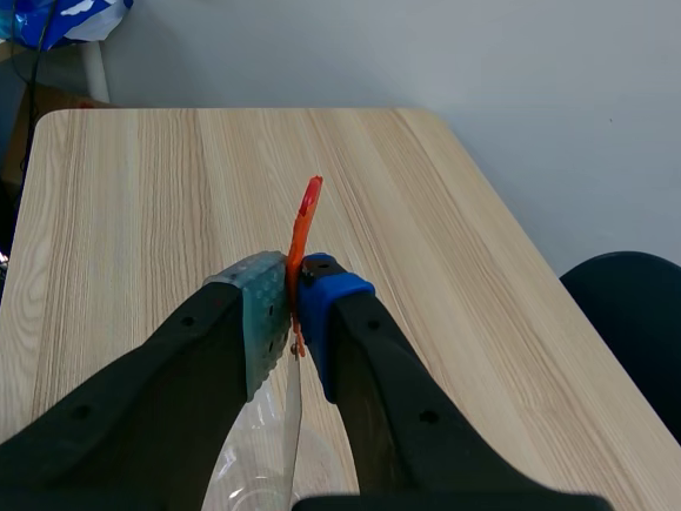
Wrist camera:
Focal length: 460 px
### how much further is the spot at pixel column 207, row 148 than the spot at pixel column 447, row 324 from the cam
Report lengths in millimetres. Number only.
119

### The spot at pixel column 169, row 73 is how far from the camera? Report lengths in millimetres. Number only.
857

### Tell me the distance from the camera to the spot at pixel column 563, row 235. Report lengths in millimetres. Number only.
843

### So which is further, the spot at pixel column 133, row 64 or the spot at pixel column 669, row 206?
spot at pixel column 133, row 64

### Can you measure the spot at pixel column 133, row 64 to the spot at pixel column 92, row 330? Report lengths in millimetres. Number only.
651

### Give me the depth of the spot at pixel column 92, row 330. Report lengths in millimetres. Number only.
408

